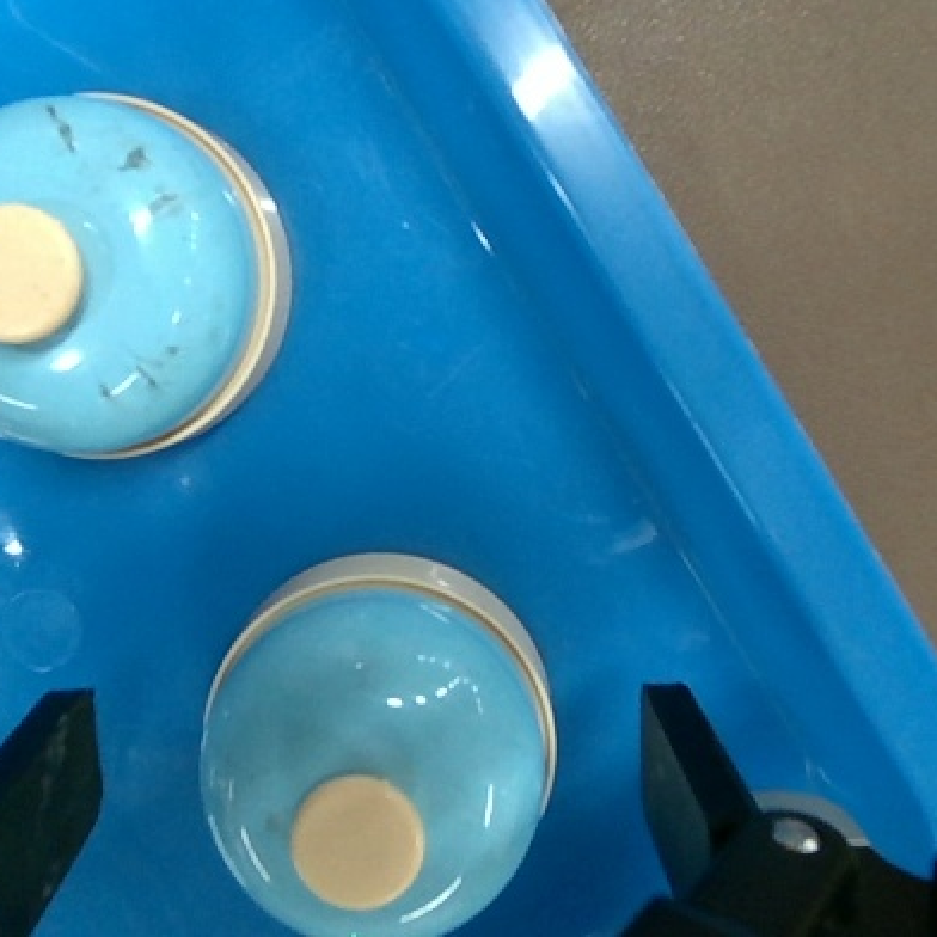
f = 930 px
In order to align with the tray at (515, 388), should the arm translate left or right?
Right.

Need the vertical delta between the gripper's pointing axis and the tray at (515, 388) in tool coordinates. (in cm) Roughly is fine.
5 cm up.

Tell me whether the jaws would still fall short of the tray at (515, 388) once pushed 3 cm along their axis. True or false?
False.

